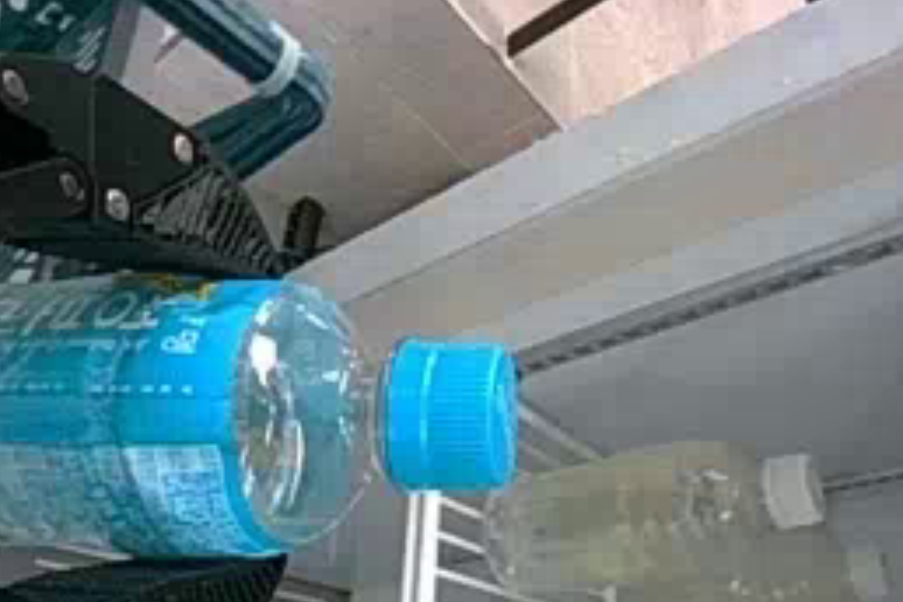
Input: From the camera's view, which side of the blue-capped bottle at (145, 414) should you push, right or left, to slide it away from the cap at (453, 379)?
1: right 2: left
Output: 1: right
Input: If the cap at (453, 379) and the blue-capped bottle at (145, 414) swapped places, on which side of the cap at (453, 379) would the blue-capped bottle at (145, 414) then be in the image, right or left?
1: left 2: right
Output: 2: right
